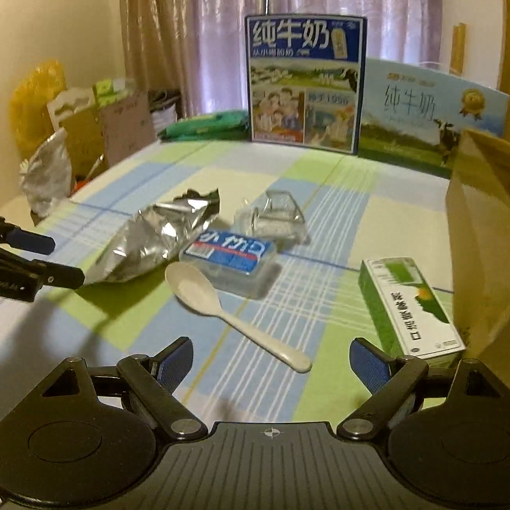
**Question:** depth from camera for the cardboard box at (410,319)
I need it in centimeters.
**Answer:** about 20.4 centimeters

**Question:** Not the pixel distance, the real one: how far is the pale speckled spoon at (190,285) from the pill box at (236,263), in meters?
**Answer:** about 0.048 meters

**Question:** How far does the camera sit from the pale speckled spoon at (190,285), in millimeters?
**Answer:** about 262 millimeters

